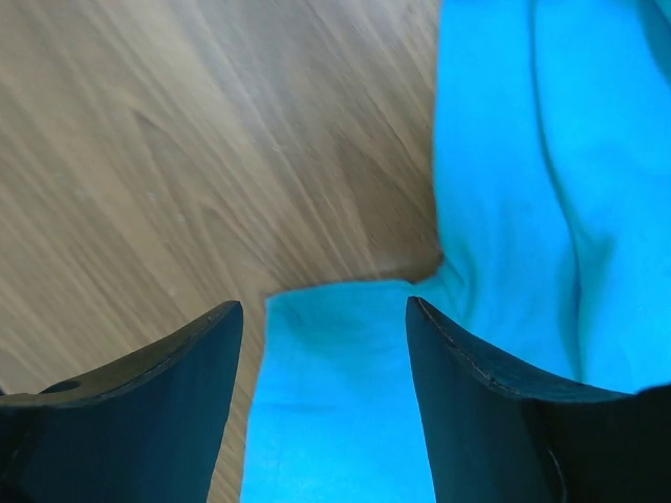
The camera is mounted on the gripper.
### The spot at (191,421) vs the cloth at (336,399): is the first one nearer the camera? Answer yes or no.
yes

### Need depth of the spot at (468,318) from the camera. In cm, please. Number only.
16.5

### Guess how far the spot at (504,264) is from the lens. In cm, please. Number only.
15.6

### Depth reading at the spot at (608,310) (cm)? Number only.
14.2

